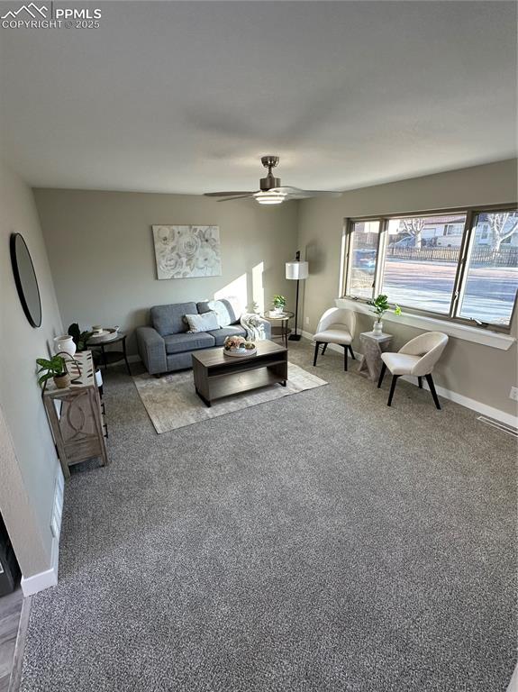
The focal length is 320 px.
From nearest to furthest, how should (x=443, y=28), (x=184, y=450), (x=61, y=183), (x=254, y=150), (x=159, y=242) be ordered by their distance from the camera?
(x=443, y=28)
(x=254, y=150)
(x=184, y=450)
(x=61, y=183)
(x=159, y=242)

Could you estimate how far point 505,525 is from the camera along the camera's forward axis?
202cm

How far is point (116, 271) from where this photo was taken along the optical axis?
443 cm

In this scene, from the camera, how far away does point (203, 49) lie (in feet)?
3.44

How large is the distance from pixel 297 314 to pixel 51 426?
4.44 meters

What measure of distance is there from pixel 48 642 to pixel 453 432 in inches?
127

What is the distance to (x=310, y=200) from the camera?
5.23 m

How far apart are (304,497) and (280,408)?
1248 mm

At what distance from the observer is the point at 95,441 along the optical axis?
99.3 inches

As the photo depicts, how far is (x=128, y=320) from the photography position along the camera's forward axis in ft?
15.3

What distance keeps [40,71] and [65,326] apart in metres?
3.76

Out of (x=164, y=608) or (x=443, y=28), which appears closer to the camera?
(x=443, y=28)

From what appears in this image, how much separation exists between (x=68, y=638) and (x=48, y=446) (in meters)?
1.20

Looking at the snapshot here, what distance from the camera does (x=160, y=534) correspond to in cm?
200

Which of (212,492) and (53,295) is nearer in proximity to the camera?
(212,492)

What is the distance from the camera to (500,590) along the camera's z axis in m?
1.66

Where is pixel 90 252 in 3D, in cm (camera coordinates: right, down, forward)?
(-225, -124, 422)

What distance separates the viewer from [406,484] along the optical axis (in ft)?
7.79

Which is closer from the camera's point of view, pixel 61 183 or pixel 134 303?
pixel 61 183

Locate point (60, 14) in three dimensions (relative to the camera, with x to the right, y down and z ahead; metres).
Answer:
(-0.55, -0.92, 0.88)

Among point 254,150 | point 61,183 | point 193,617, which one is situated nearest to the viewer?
point 193,617

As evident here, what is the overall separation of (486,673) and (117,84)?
290cm

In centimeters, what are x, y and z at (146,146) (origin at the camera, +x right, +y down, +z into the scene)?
(-76, -134, 213)
